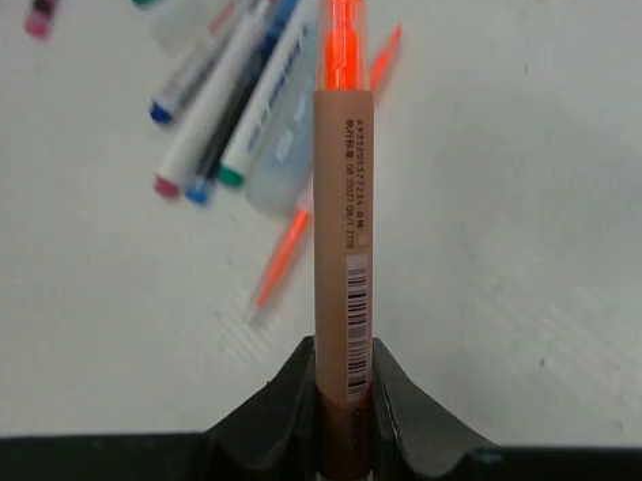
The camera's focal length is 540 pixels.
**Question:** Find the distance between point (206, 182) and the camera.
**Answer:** 0.265 meters.

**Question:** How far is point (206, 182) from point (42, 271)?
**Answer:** I get 0.099 meters.

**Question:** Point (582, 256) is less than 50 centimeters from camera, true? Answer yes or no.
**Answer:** yes

